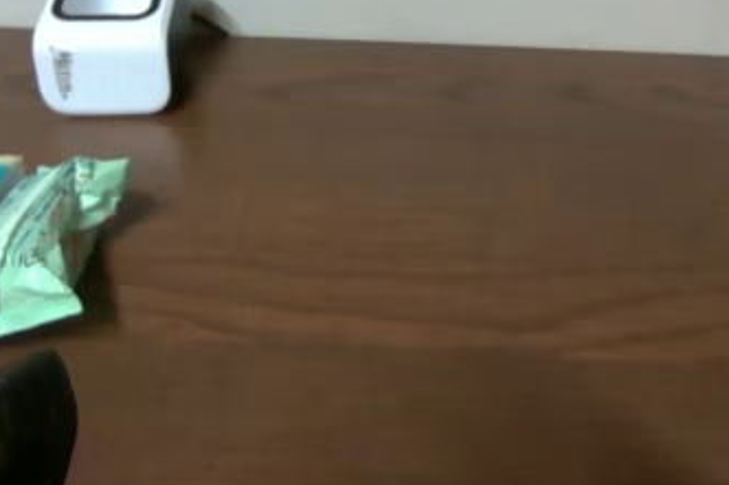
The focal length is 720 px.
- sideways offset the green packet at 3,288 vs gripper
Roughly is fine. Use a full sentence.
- The left-right offset of the green packet at 3,288 with respect to the end effector is 18 cm left.
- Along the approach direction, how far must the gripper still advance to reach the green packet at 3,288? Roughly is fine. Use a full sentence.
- Moving straight along its axis, the tool tip reaches the level of the green packet at 3,288 after 17 cm.
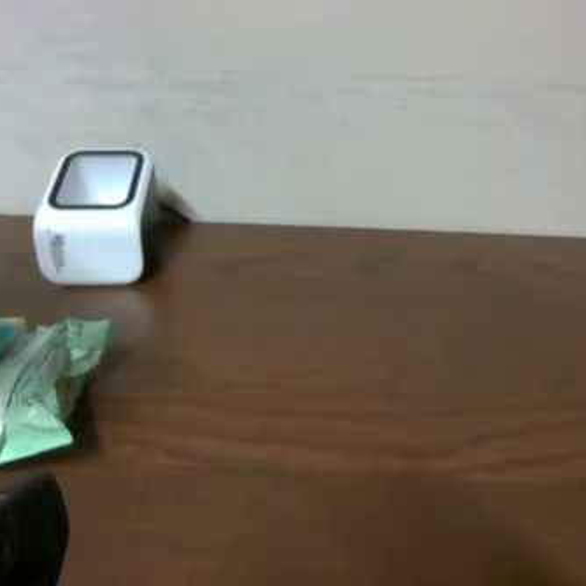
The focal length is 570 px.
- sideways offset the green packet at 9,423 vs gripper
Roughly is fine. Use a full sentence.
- The left-right offset of the green packet at 9,423 with respect to the end effector is 18 cm left.
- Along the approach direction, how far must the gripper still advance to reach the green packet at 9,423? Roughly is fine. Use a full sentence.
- Moving straight along its axis, the tool tip reaches the level of the green packet at 9,423 after 17 cm.
